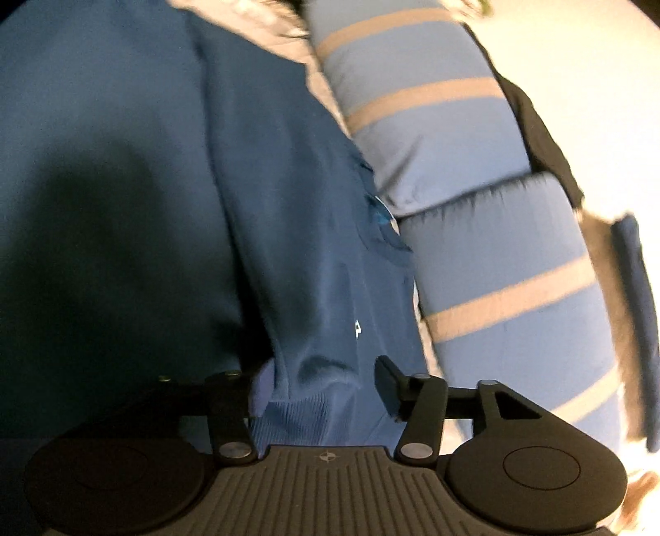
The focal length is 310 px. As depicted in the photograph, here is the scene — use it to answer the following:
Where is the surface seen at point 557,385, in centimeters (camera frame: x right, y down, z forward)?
(38.5, 16.3, 39.6)

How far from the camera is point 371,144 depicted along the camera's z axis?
1.652ft

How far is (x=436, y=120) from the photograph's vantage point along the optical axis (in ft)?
1.50

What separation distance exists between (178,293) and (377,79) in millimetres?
551

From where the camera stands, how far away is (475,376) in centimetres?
44.6

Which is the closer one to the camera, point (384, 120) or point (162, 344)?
point (162, 344)

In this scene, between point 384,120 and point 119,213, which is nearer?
point 119,213

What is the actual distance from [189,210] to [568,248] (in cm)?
55.3

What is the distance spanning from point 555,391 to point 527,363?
3.17 inches

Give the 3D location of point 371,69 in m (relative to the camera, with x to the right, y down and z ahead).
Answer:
(0.083, -0.415, 0.474)

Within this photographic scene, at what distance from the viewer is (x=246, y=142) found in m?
0.18

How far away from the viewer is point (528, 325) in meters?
0.42

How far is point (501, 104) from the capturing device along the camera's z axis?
1.447ft

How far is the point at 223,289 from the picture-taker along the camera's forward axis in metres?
0.14

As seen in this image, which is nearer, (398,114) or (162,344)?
(162,344)

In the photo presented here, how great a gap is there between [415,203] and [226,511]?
1.693 feet

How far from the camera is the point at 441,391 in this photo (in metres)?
0.09
